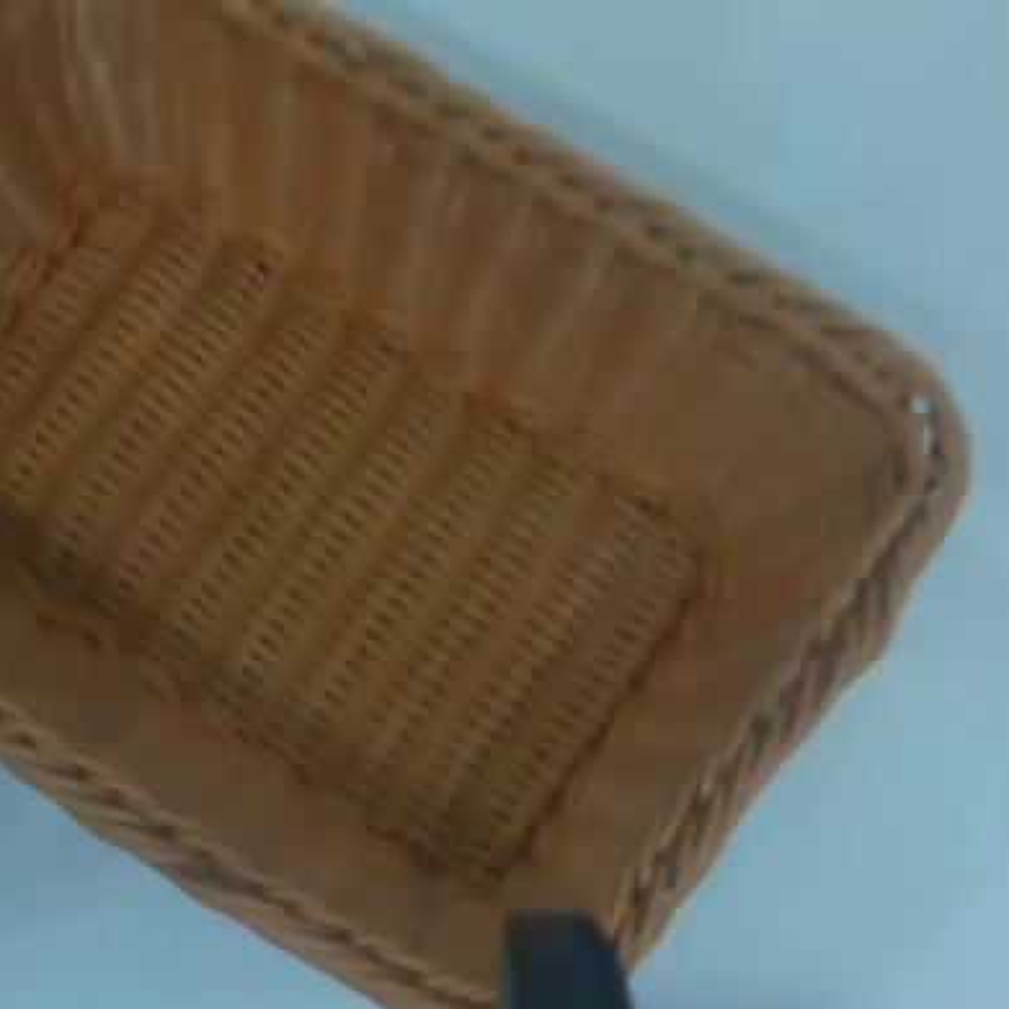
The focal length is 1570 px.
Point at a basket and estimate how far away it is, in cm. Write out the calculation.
Location: (52, 775)
Endpoints: (73, 811), (495, 107)
Size in pixels = √((495 - 73)² + (811 - 107)²) = 821 px
Physical size ≈ 20.9 cm
Depth = focal length · physical size / size in pixels = 1570 · 20.9 / 821 = 40.0 cm
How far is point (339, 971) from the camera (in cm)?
35.6
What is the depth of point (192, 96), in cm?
45.7
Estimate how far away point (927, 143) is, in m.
0.482
